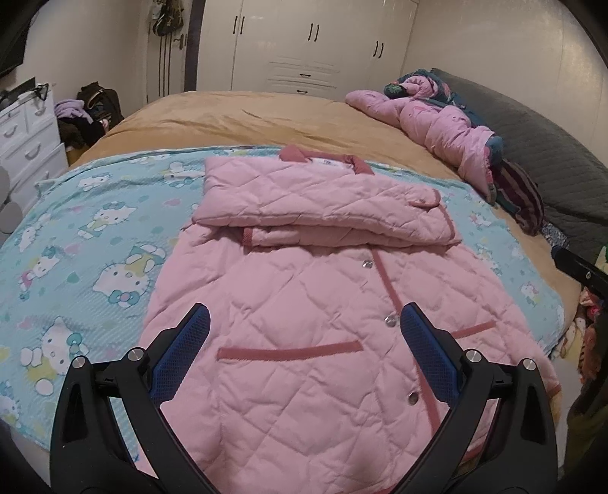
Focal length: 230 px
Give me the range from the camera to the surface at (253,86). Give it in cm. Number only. 208.3
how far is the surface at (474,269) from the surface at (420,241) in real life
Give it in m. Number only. 0.129
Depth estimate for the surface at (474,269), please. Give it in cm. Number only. 34.2
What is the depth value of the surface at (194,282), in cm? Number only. 23.7
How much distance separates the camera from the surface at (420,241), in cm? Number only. 35.1
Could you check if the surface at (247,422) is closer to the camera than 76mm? no
